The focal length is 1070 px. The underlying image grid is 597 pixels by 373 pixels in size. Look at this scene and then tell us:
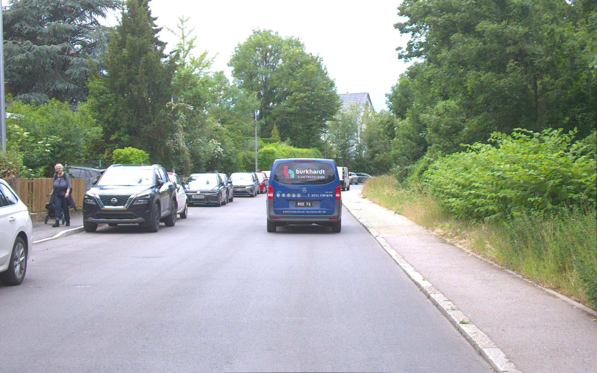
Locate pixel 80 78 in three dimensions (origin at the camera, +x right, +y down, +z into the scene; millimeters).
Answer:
(-12301, -5919, 60612)

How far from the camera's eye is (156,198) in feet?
86.5

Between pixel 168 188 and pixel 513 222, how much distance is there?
11.3 metres

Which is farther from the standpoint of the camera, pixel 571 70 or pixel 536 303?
pixel 571 70

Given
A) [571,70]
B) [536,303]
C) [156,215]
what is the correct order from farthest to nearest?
[571,70]
[156,215]
[536,303]

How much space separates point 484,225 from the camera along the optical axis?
20838mm

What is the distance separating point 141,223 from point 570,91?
16419 mm

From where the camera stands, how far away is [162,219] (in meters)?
26.5

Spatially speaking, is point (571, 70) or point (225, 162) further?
point (225, 162)

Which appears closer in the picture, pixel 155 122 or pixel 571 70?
pixel 571 70

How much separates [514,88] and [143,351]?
88.4 ft

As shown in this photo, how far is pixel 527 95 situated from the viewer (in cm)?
3608

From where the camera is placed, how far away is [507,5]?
35.5 metres

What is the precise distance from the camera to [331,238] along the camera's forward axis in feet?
81.5

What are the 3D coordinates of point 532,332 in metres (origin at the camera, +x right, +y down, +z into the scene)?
(2.19, 1.38, 9.88)

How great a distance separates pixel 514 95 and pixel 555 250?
71.6 feet

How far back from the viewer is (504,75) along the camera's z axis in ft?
115

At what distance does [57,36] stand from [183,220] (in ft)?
111

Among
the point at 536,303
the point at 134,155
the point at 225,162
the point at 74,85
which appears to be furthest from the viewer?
the point at 225,162

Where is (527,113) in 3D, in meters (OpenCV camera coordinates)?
(7.79, -2.33, 35.89)

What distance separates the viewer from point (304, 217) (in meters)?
25.4

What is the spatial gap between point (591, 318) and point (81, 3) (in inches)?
2098

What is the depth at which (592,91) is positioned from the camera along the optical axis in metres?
37.5
